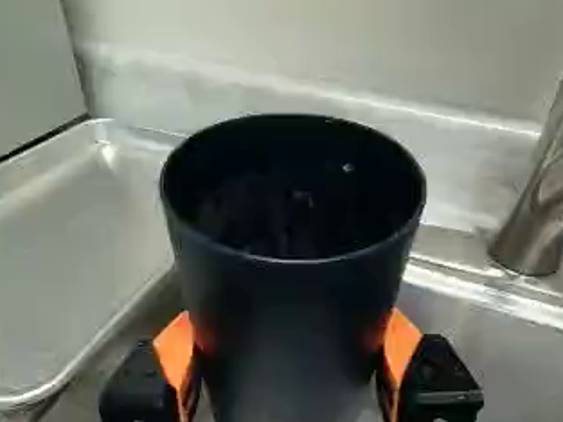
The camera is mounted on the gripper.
Measured from the camera, the sink at <538, 390> is 0.345 meters away.
Measured from the camera, pixel <105, 94> is 0.532 meters away.
Measured from the camera, the tray at <8, 272> is 0.343 meters away.
Measured from the camera, pixel <482, 106> is 0.410 meters away.
Measured from the camera, pixel <110, 9> is 0.500 meters away.
Measured from the camera, pixel <445, 171> is 0.428 meters away.
